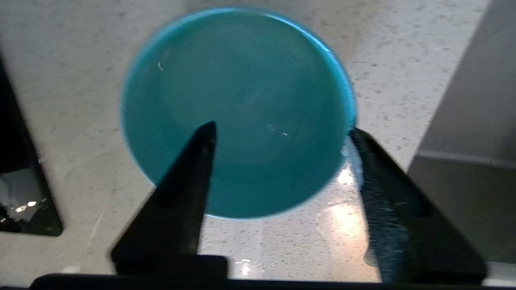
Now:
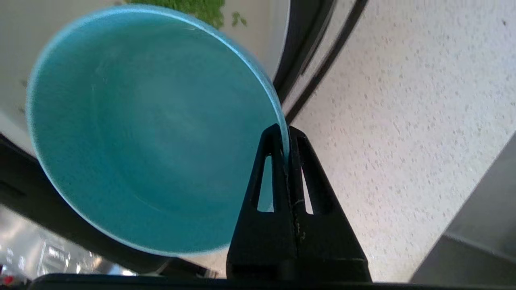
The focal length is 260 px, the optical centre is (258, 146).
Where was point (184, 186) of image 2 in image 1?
out of view
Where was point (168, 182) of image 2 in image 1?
out of view
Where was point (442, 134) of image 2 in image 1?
out of view
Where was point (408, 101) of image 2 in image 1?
out of view
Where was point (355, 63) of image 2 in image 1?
out of view
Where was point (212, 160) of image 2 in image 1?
out of view
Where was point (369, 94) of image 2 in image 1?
out of view
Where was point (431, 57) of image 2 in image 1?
out of view
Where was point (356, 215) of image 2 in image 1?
hidden
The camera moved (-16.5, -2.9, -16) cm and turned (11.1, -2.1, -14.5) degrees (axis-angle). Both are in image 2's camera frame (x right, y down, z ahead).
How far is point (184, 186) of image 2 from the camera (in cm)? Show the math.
In image 1: out of view, so can't triangulate
Depth by eye ≈ 18.2 cm
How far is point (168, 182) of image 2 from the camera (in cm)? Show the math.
In image 1: out of view, so can't triangulate
Depth by eye ≈ 18.1 cm
